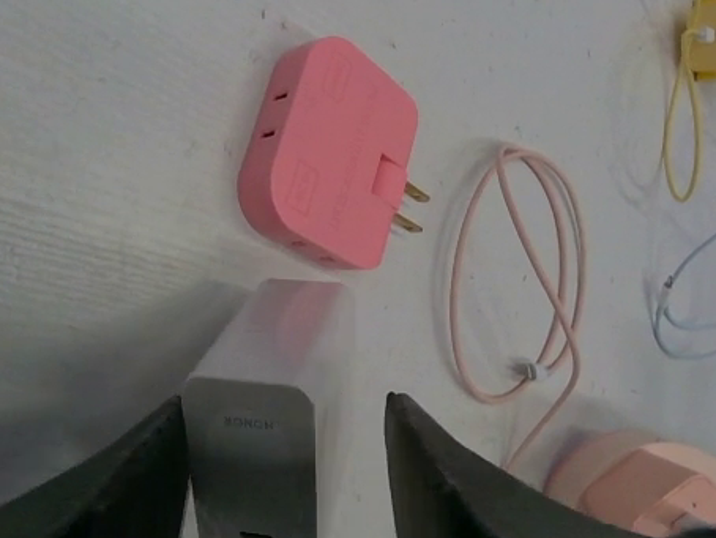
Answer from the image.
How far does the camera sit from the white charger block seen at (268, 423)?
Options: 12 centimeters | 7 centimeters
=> 12 centimeters
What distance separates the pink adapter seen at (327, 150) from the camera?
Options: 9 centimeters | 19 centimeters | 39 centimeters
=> 19 centimeters
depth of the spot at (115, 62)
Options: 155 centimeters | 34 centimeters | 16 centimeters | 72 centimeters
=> 16 centimeters
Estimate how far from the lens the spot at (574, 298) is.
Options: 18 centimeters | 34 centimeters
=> 34 centimeters
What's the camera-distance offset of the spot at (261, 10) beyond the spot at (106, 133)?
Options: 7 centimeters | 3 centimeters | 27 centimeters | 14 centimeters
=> 3 centimeters
